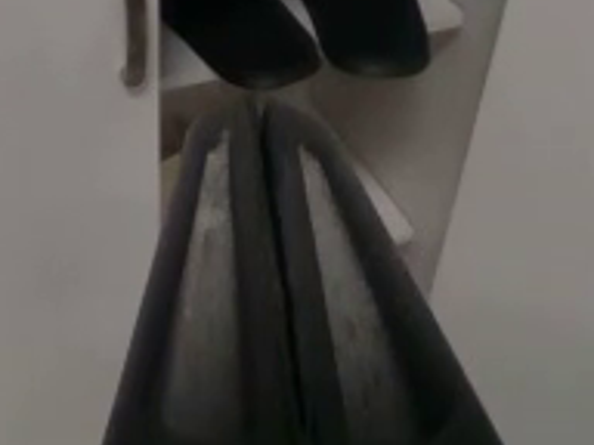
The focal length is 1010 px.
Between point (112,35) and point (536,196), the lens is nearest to point (112,35).
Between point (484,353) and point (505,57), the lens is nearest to point (505,57).
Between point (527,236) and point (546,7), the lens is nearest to point (546,7).
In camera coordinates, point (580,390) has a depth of 29.0 inches.
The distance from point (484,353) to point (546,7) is 11.0 inches.
